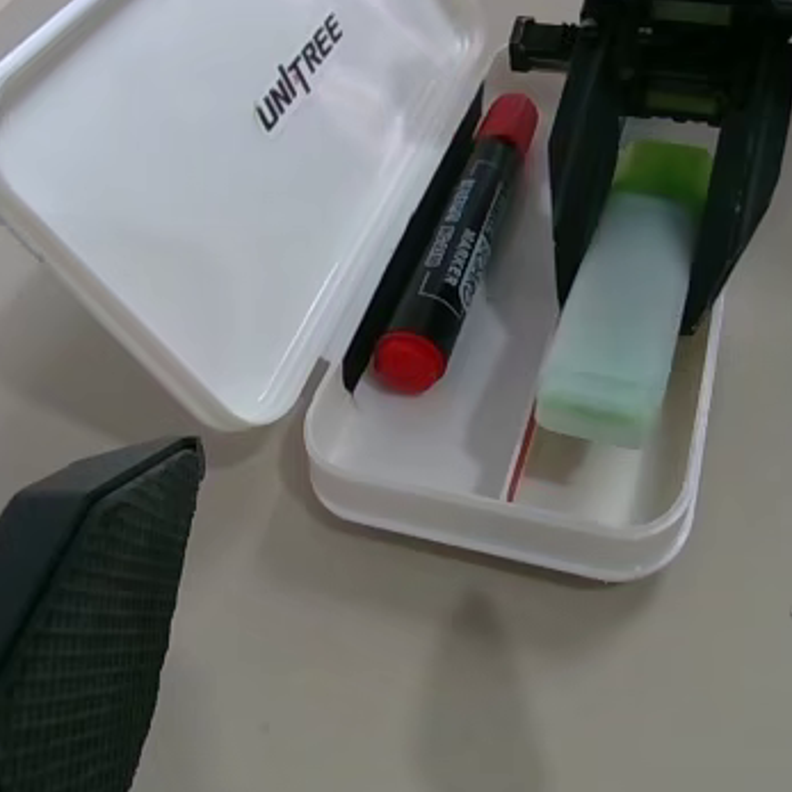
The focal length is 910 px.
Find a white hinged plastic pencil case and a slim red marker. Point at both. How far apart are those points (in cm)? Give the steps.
White hinged plastic pencil case: at (510, 523), depth ≈ 18.1 cm
Slim red marker: at (457, 249), depth ≈ 22.8 cm
Offset across the image ≈ 6.4 cm
Depth offset = 22.8 - 18.1 = 4.7 cm
Total distance = √(offset across the image² + depth offset²) = √(6.4² + 4.7²) = 7.9 cm
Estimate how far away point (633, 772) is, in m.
0.159
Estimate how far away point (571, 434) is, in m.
0.193
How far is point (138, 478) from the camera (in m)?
0.084
